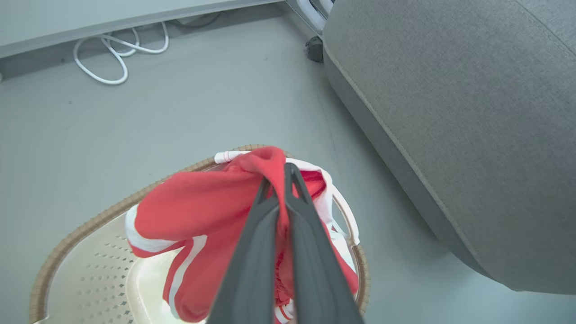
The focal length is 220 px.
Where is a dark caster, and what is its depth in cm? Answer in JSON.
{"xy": [315, 48], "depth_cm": 57.3}
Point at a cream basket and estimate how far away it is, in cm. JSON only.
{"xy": [90, 278], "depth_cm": 22.7}
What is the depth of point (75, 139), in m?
0.377
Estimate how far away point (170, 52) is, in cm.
50.2
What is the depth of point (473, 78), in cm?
24.6
